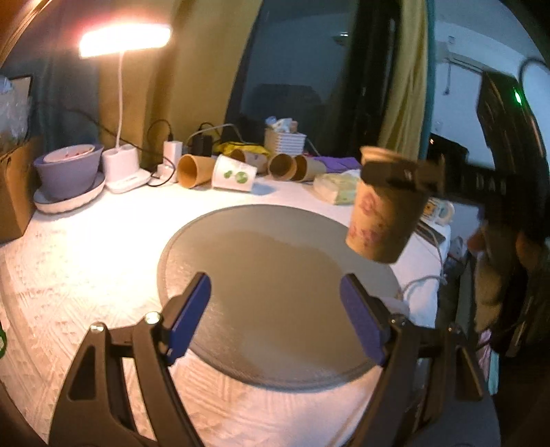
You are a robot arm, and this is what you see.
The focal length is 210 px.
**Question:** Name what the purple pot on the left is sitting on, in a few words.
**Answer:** A white saucer.

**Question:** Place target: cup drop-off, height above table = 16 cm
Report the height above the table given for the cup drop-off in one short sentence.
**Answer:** The cup drop-off height is 16 cm above the table.

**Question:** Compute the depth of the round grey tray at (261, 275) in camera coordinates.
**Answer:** 23.0 centimeters.

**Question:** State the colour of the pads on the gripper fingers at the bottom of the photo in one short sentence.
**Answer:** The gripper finger pads are blue.

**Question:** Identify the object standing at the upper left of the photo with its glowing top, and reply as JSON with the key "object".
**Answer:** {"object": "lamp"}

